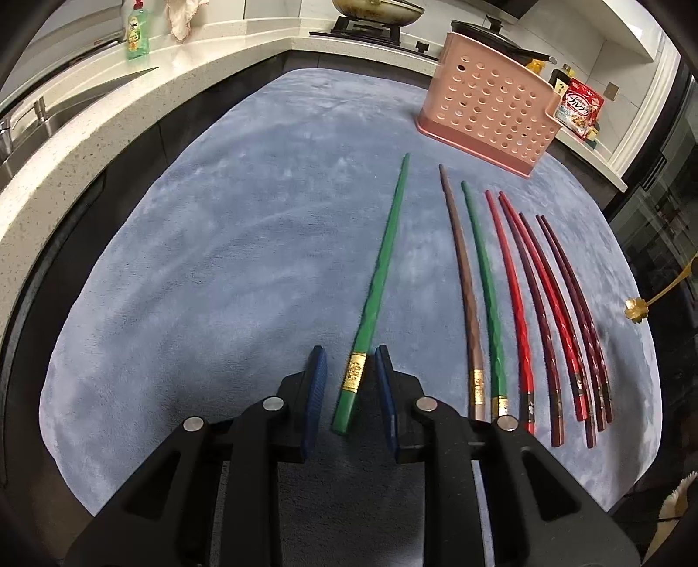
> What's the camera depth reading for the spot at 276,232? In millimeters, please. Digits only.
158
> depth from camera for the spot at 478,407
In millimeters, please. Digits only.
120
> At what distance from the camera does the spot at 511,190 appear? In millimeters, please. Digits only.
262
> Compute the depth of the spot at 304,413 in camera coordinates. In millimeters, please. Digits only.
75
> Give me the depth of the spot at 122,334. In millimeters, please. Digits only.
104
